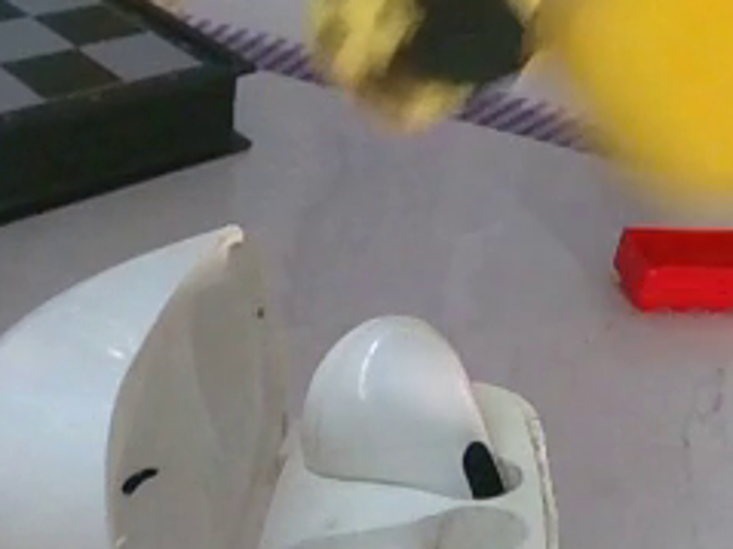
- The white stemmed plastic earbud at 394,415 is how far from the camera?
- Roughly 85 mm.
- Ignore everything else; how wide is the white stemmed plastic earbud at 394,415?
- I'd put it at 12 mm.
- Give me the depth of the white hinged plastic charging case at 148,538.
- Roughly 64 mm.
